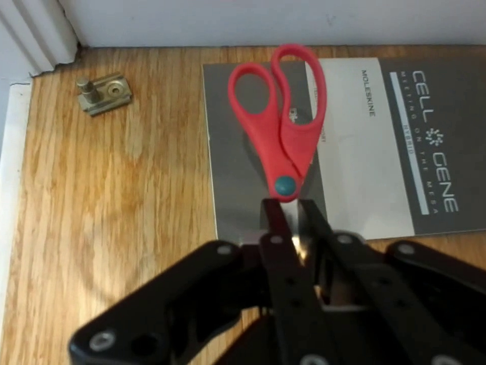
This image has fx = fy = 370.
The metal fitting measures 3.5cm across.
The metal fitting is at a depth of 25.4cm.
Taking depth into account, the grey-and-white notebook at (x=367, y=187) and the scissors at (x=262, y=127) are 10.2cm apart.
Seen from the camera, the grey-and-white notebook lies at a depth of 24.6cm.
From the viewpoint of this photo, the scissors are 18.5cm away.
